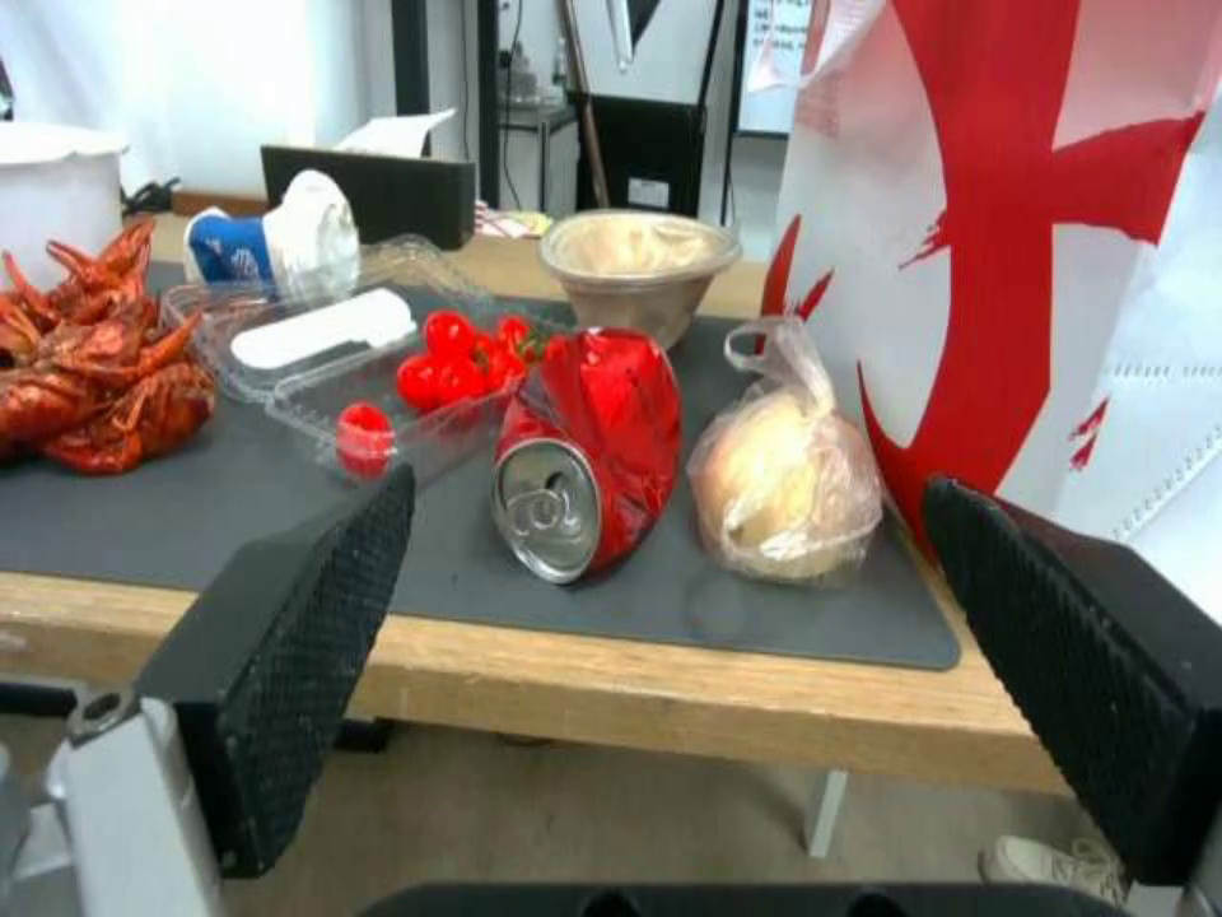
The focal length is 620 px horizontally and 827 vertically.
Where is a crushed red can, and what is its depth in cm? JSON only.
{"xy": [554, 507], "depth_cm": 26.4}
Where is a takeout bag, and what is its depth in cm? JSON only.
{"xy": [999, 256], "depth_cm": 25.3}
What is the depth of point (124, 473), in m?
0.32
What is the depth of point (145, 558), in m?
0.27
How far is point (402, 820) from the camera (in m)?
1.07
